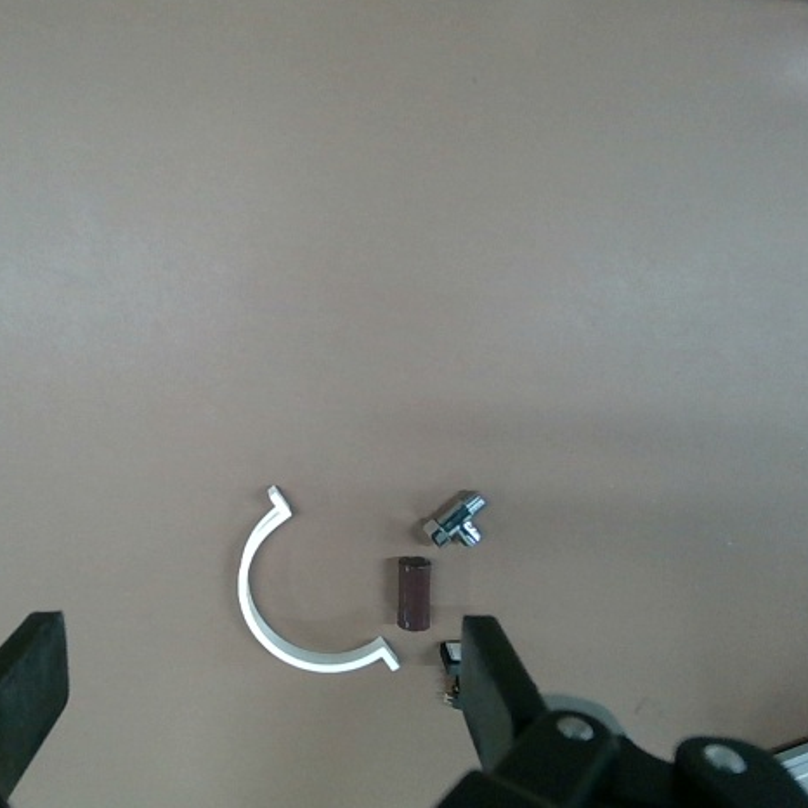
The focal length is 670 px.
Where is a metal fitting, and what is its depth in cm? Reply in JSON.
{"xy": [451, 522], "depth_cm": 60.0}
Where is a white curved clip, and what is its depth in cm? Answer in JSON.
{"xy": [318, 661], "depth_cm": 61.4}
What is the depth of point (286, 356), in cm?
60.4
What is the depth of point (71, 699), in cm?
62.6
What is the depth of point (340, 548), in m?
0.62
